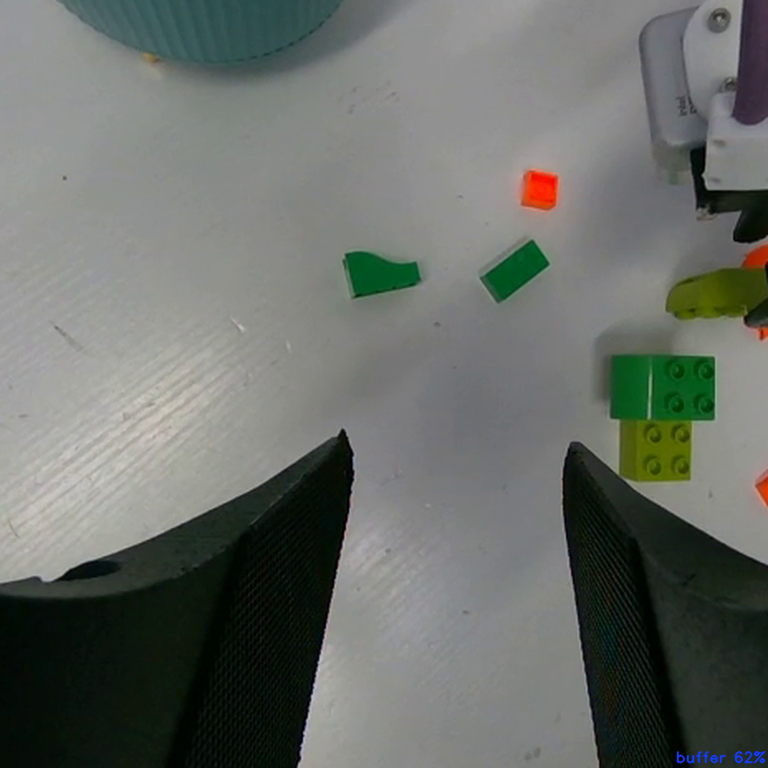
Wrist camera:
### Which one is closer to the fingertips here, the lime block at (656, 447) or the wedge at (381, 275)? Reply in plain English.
It's the wedge that's closer.

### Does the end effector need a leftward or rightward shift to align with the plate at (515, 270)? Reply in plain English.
That's right.

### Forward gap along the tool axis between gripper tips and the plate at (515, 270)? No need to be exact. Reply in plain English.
Approximately 16cm.

